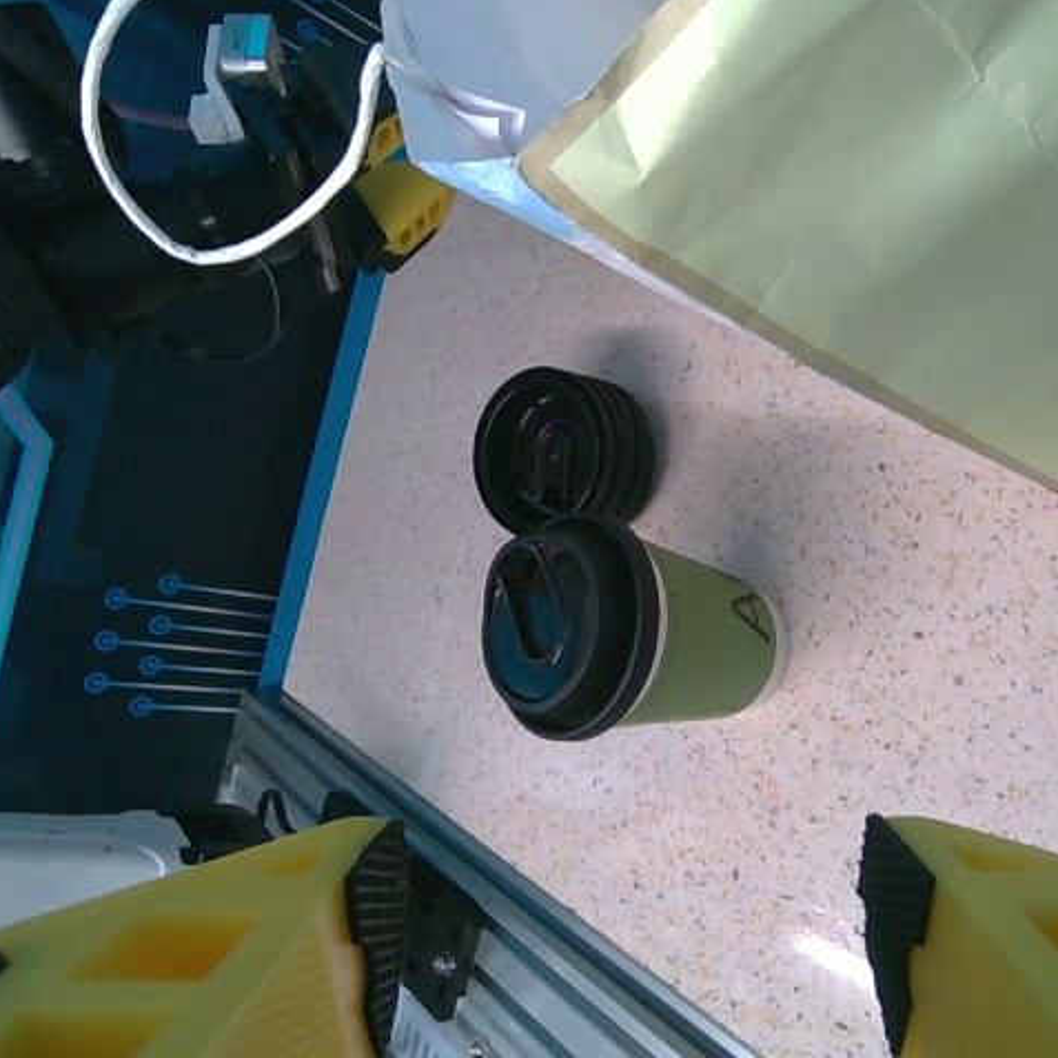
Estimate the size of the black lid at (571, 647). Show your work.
Physical size ≈ 8.5 cm
Endpoints: (571, 515), (571, 739)
Size in pixels = 739 - 515 = 224 px
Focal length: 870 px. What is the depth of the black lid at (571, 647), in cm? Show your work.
Distance from the camera = focal length * physical size / size in pixels = 870 * 8.5 / 224 = 33.0 cm
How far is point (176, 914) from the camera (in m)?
0.071
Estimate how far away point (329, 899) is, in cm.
7.3
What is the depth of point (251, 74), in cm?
37.9
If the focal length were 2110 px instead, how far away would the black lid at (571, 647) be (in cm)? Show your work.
Distance from the camera = focal length * physical size / size in pixels = 2110 * 8.5 / 224 = 80.1 cm
